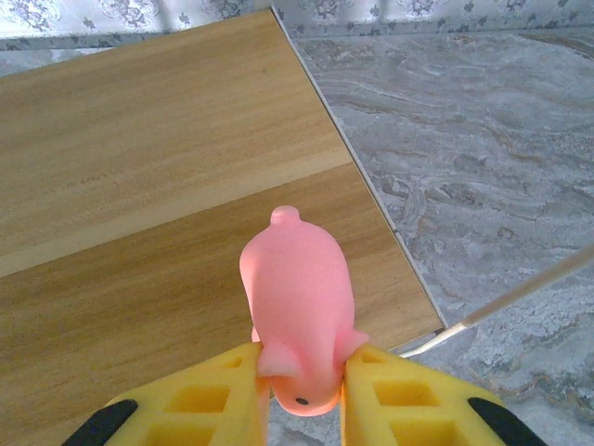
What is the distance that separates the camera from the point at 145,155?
166 millimetres

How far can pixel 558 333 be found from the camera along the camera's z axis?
283 millimetres

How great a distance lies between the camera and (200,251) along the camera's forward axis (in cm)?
14.4

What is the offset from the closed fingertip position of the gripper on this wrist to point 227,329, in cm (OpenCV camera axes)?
(-2.6, 0.3, 3.7)

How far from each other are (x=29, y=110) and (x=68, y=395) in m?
0.141

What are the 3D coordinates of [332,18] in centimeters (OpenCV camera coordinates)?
(4.3, -25.4, 44.5)

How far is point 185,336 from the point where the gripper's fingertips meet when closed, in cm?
5.6

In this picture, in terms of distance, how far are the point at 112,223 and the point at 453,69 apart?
1.338 feet

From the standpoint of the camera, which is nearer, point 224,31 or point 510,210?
point 224,31

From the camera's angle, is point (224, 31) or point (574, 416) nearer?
point (224, 31)

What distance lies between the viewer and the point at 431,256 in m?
0.313

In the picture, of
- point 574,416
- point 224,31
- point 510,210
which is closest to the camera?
point 224,31

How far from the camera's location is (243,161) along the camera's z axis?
164 millimetres

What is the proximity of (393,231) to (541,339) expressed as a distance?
0.726 feet

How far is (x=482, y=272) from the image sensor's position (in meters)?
0.306

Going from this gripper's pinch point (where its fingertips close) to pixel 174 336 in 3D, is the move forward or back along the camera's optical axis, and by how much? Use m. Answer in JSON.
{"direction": "forward", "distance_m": 0.037}

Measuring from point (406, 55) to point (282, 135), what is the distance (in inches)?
12.95

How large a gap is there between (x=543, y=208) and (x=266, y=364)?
349 mm

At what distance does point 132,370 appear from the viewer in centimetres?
12.5

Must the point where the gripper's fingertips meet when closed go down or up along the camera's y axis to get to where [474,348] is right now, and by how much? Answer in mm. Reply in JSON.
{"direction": "down", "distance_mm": 62}

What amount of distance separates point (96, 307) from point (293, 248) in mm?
90

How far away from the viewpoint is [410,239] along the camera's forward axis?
321 mm

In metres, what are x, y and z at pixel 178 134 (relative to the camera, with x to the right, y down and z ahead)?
(-0.057, -0.042, 0.171)

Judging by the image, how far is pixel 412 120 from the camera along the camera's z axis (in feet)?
1.251

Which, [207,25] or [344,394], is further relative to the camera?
[207,25]

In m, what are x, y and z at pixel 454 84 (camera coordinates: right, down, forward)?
(0.175, -0.156, 0.404)

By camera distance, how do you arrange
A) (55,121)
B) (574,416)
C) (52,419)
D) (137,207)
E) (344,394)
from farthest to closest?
(574,416), (55,121), (137,207), (52,419), (344,394)
